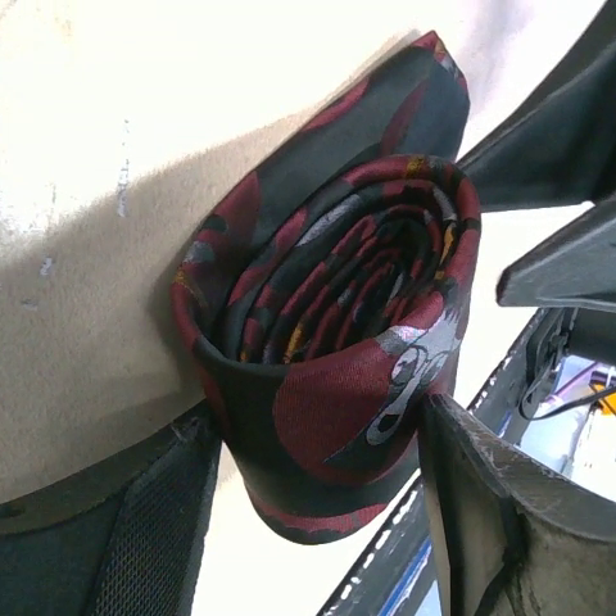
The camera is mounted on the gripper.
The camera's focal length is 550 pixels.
Prompt: Are the gripper fingertips closer than 2 cm to the dark maroon patterned fabric necktie?
Response: no

